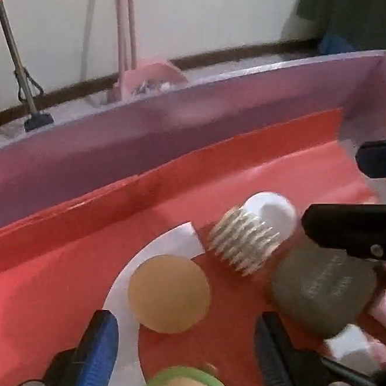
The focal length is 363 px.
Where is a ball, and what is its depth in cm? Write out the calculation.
Position in the image: (167, 294)
Endpoints: (127, 294), (210, 294)
Span in the image = 210 - 127 = 83 px
True span: about 3.8 cm
Depth = focal length * true span / span in the image = 363 * 3.8 / 83 = 16.6 cm
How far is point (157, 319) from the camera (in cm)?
15.8
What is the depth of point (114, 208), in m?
0.184
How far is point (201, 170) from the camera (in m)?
0.196
